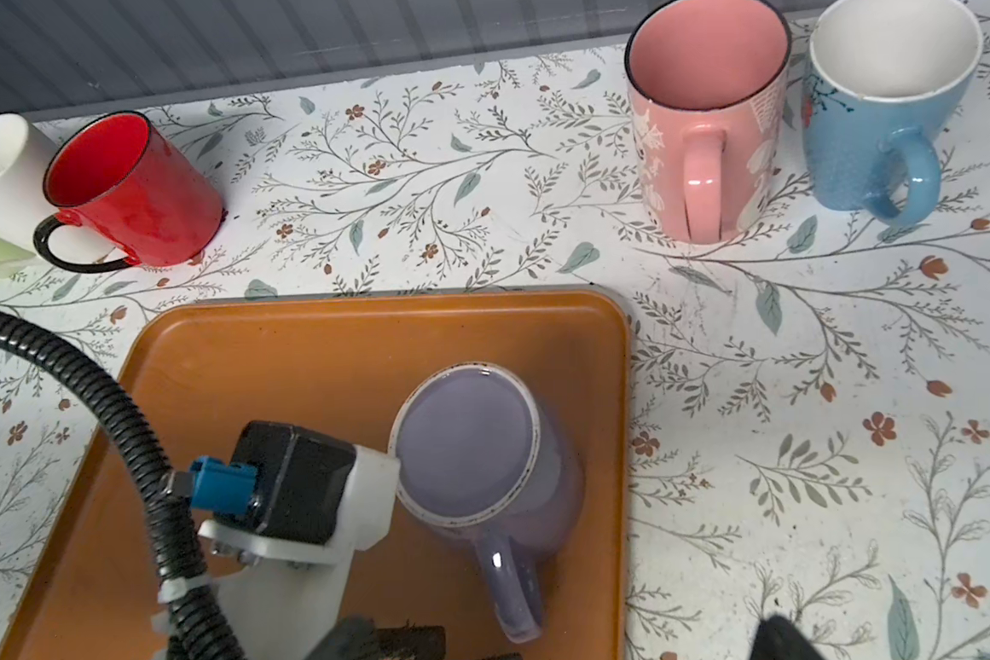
Are both of these false from the camera's view: 'the blue mug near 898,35 is left of the gripper' and 'the gripper is right of the blue mug'? Answer: Yes
If I widen the canvas only on the side opposite where the blue mug lies relative to the gripper, do I extend the right or left edge? Answer: Left
Looking at this photo directly, which side of the picture is the orange tray near 324,365 on, left or right? Answer: Left
